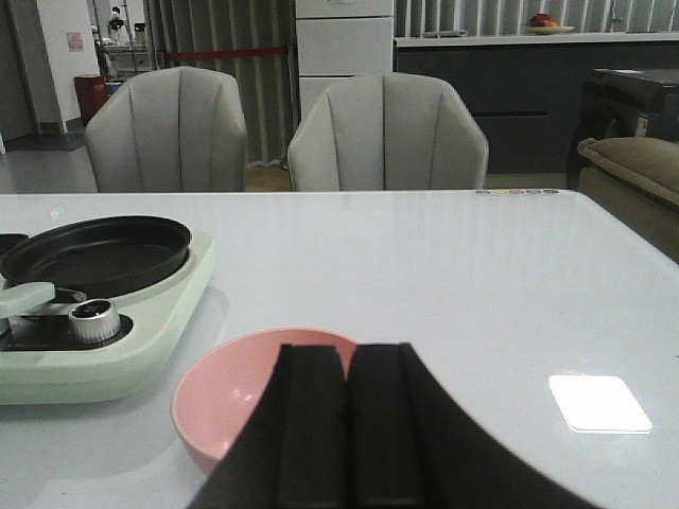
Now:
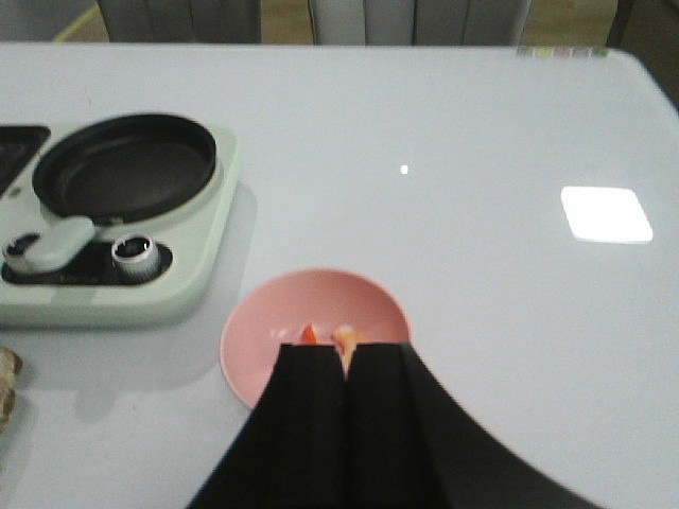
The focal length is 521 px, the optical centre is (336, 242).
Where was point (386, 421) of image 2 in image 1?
on the gripper
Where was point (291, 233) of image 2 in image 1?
[262, 324]
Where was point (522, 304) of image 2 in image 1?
[507, 378]
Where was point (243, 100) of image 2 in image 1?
[222, 227]
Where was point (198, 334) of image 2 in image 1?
[152, 416]
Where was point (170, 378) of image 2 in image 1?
[113, 460]
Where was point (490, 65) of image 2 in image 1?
[452, 200]
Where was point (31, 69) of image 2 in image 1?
[20, 210]
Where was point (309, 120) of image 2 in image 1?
[284, 239]
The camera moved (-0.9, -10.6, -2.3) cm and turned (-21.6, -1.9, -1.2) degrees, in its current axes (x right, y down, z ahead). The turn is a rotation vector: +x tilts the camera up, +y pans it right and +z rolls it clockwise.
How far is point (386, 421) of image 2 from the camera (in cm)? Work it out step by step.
In image 1: it moves with the camera, so can't triangulate
Depth: about 8.9 cm
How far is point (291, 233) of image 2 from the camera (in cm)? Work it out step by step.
In image 1: (262, 324)
Lens distortion: small
Corrected for the turn = (262, 324) rotated by (21.6, 1.9, 1.2) degrees = (279, 124)
Parallax in y = 124 - 233 = -109 px
Pixels from centre = 124 - 242 = -118 px
Depth = (focal length * move down - pixels from centre * move ahead) / parallax = (521 * (-10.6) - (-118) * (-2.3)) / (-109) = (-5522.6 - 271.4) / (-109) = -5794 / (-109) = 53.2 cm
